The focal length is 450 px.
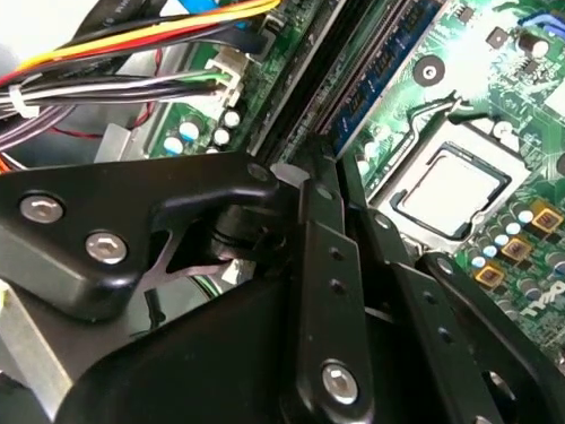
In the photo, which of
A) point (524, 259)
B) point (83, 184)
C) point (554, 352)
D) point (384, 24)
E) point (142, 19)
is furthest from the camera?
point (554, 352)

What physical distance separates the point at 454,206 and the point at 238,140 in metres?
0.096

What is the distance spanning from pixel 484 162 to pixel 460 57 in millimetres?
45

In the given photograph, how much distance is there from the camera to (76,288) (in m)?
0.069

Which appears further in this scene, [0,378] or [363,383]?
[0,378]

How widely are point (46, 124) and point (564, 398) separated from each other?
15.4 centimetres

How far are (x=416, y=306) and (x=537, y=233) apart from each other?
5.62 inches

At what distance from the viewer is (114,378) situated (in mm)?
60

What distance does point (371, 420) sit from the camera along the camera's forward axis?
6.4cm

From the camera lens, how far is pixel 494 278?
20.9 centimetres

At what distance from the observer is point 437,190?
0.188 m

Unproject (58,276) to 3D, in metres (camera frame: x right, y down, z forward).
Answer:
(-0.034, 0.010, 0.069)

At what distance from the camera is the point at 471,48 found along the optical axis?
160 mm

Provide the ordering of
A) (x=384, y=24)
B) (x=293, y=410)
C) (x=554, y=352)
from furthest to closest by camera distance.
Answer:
(x=554, y=352) > (x=384, y=24) > (x=293, y=410)

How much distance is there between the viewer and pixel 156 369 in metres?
0.063

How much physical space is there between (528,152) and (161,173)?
153 millimetres

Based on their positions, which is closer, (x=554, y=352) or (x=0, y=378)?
(x=0, y=378)

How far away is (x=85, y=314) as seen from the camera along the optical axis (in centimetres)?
7.3

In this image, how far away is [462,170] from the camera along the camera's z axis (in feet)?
0.598

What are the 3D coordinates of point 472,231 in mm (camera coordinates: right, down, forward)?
(85, 8, 197)

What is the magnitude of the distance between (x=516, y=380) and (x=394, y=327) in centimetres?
3.2

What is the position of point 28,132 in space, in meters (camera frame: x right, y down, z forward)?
(-0.078, -0.024, 0.137)

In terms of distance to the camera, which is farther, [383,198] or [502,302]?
[502,302]
